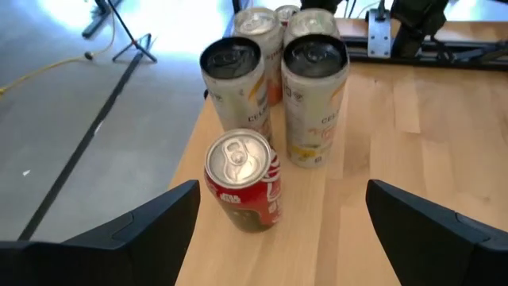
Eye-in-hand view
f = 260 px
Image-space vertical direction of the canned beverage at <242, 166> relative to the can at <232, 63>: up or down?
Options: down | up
down
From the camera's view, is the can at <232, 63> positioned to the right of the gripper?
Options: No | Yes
No
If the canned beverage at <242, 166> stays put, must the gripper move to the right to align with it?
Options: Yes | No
No
